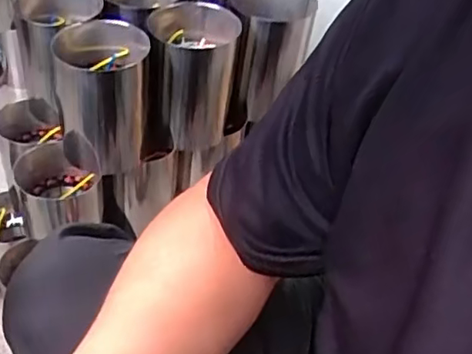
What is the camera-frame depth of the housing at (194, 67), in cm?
81.5
